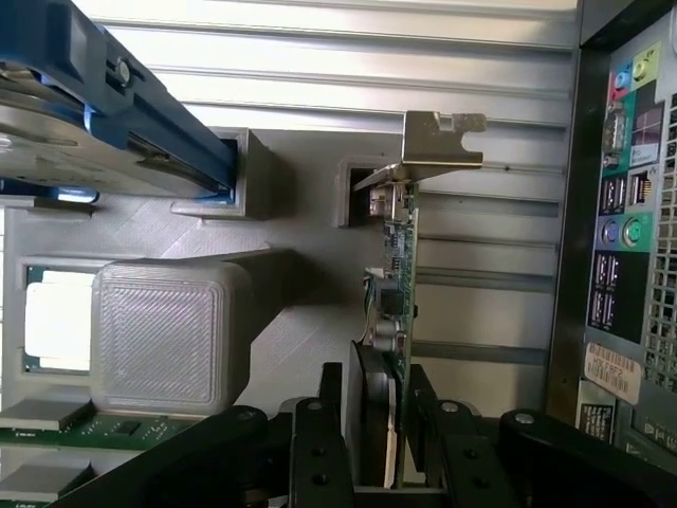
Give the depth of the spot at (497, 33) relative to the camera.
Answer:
21.7 centimeters
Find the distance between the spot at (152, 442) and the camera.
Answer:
20.2 centimeters
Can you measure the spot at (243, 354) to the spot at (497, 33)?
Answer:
21.6 centimeters
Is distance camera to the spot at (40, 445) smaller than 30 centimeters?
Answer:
yes
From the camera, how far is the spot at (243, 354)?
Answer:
8.7 centimeters
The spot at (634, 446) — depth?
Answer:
17.8 centimeters
